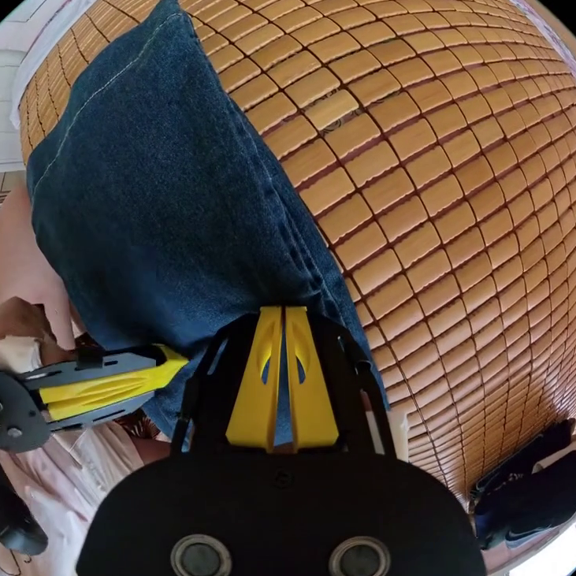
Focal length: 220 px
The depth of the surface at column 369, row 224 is 15 centimetres.
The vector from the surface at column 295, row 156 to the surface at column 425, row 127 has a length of 10 centimetres.
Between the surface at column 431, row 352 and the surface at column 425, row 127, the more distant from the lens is the surface at column 431, row 352.
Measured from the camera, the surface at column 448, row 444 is 20 centimetres away.
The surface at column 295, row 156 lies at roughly 14 centimetres from the camera.
